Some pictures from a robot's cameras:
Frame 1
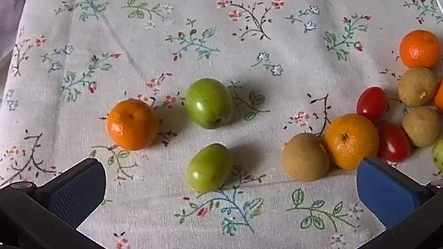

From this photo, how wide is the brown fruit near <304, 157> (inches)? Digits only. 1.1
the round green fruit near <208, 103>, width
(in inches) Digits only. 1.2
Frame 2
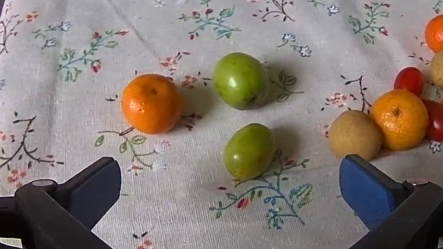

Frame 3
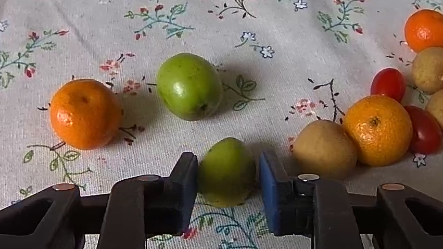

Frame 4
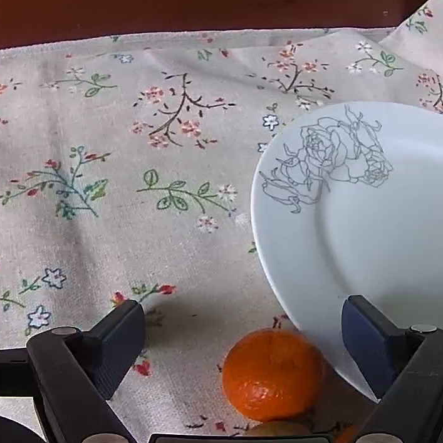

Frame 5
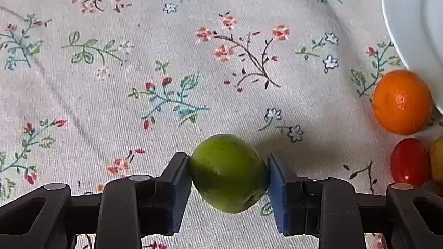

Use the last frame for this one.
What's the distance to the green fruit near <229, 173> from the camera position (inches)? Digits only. 5.4
